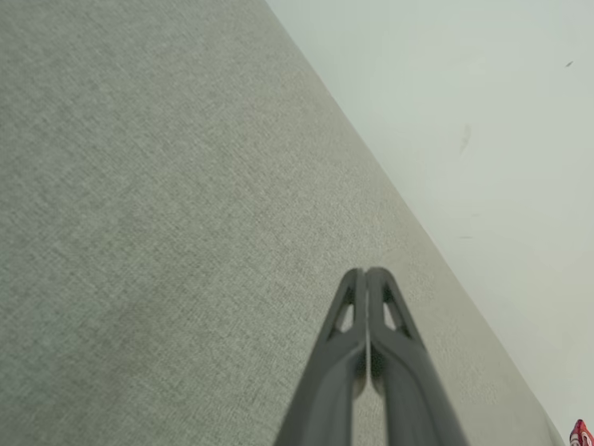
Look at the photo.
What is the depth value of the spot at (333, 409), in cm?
About 6.4 centimeters.
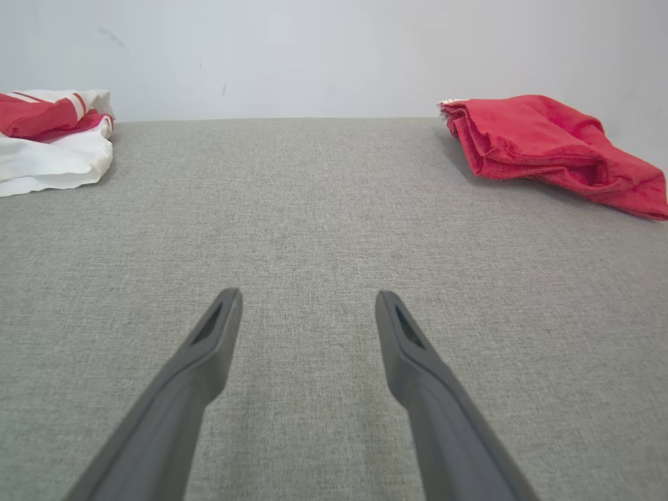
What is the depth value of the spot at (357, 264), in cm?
About 20.7 centimeters.
